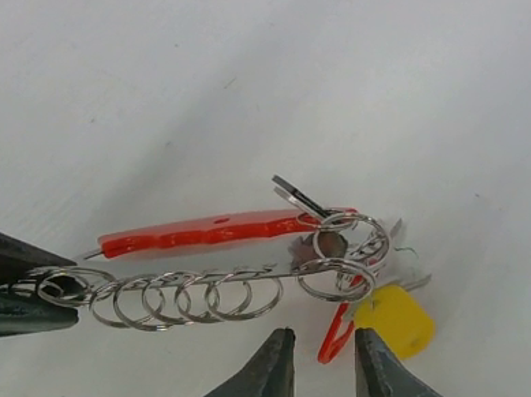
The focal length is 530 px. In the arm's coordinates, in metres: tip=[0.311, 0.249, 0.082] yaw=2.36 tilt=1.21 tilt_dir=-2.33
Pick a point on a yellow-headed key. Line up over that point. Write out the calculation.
Yellow-headed key: pixel (395, 319)
Spot straight below the gripper: (336, 374)
Offset right in the picture ≈ 0.023 m
Offset up in the picture ≈ 0.015 m
Picture right, in the arm's axes = (cos(yaw), sin(yaw)) = (cos(2.36), sin(2.36)) = (-0.710, 0.704)
Picture up, in the arm's axes = (-sin(yaw), cos(yaw)) = (-0.704, -0.710)
Move = offset right · picture right + offset up · picture up = 0.023 · (-0.710, 0.704) + 0.015 · (-0.704, -0.710) = (-0.027, 0.006) m
Goal = tip + move = (0.311, 0.249) + (-0.027, 0.006) = (0.284, 0.255) m
Length of the move = √((-0.027)² + 0.006²) = 0.028 m
Lined up before the move (within 0.02 m)? 0.028 ≥ 0.02, so no
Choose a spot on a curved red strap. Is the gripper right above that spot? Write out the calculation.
Curved red strap: pixel (202, 232)
Spot straight below the gripper: (336, 374)
Offset right in the picture ≈ -0.053 m
Offset up in the picture ≈ 0.055 m
Picture right, in the arm's axes = (cos(yaw), sin(yaw)) = (cos(2.36), sin(2.36)) = (-0.710, 0.704)
Picture up, in the arm's axes = (-sin(yaw), cos(yaw)) = (-0.704, -0.710)
Move = offset right · picture right + offset up · picture up = -0.053 · (-0.710, 0.704) + 0.055 · (-0.704, -0.710) = (-0.001, -0.076) m
Goal = tip + move = (0.311, 0.249) + (-0.001, -0.076) = (0.310, 0.173) m
Length of the move = √((-0.001)² + (-0.076)²) = 0.076 m
Lined up (within 0.02 m)? 0.076 ≥ 0.02, so no
